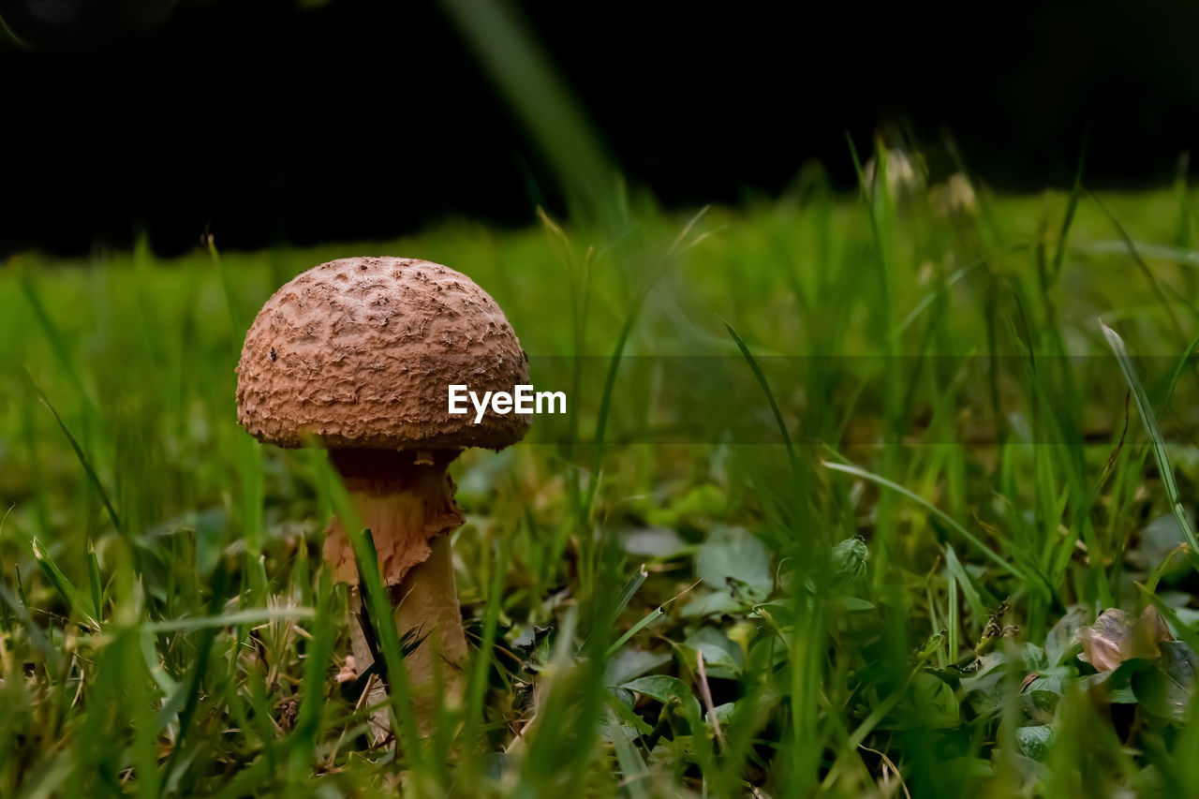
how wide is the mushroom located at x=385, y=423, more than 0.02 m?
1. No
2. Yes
2

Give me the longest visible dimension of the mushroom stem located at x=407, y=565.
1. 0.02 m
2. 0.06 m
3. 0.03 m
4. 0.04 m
2

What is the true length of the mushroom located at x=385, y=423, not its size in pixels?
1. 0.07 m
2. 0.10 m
2

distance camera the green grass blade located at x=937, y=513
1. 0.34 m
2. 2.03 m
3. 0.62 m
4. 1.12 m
1

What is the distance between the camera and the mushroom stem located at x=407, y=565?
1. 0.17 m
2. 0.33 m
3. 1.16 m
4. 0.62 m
2

